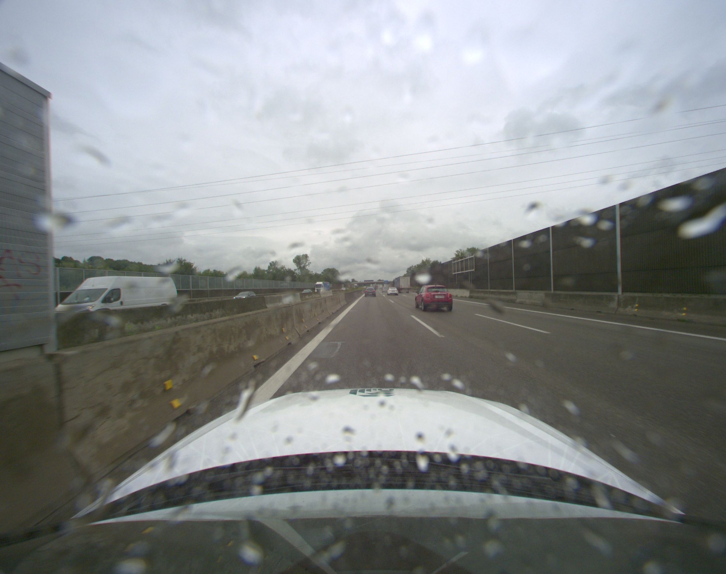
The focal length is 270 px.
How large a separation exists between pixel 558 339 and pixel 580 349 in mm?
1114

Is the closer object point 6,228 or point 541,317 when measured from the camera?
point 6,228

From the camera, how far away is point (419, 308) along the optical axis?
1810 centimetres

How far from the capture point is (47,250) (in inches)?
170

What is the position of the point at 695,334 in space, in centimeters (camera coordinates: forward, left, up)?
(779, -940, -139)

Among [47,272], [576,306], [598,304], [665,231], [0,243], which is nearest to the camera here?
[0,243]

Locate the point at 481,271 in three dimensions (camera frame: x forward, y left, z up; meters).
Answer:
(36.37, -15.24, 1.88)

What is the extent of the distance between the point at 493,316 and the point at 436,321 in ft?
11.5

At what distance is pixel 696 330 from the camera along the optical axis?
8535 millimetres

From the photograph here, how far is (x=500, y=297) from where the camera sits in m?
27.7

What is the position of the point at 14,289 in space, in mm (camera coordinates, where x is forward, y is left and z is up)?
(3900, 5067, -62)

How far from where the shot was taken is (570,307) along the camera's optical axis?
58.0ft

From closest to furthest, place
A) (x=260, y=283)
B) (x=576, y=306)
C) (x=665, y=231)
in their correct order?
(x=665, y=231)
(x=576, y=306)
(x=260, y=283)

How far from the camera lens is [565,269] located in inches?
814

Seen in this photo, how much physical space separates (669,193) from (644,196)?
48.0 inches

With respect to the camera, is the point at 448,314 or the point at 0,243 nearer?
the point at 0,243

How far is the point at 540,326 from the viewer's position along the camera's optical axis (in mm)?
9628

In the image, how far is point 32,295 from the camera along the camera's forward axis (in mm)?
4122

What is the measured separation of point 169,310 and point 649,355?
14643 mm

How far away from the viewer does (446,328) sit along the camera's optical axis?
9590mm

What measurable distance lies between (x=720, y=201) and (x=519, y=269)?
51.7 ft

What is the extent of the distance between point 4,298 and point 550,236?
2761 centimetres

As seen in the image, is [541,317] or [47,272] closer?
[47,272]
